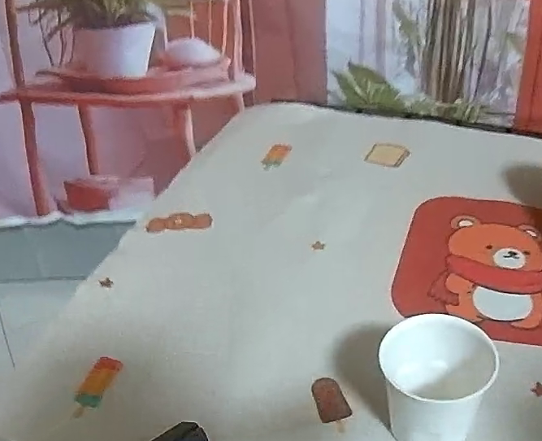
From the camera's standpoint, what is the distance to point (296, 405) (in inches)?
14.76

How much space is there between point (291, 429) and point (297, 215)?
22.9 centimetres

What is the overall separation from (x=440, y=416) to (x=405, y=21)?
638mm

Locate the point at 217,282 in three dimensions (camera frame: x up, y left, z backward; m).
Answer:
(-0.048, 0.043, -0.479)

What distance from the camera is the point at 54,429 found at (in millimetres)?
374

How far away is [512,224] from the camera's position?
506mm

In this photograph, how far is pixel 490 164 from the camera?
0.592 meters

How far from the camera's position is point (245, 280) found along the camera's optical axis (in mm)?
478

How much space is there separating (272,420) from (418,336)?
0.352 feet

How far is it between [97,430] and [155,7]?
0.660 metres

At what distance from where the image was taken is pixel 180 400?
387 millimetres

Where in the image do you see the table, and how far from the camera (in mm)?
(250,263), 496 mm

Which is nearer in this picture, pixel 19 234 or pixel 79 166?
pixel 79 166

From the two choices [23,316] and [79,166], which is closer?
[79,166]

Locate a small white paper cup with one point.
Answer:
(439, 395)

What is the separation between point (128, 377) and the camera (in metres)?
0.407

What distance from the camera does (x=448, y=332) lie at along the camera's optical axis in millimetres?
336

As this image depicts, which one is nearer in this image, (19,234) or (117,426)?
(117,426)

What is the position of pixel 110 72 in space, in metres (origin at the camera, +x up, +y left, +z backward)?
(0.236, 0.263, -0.930)
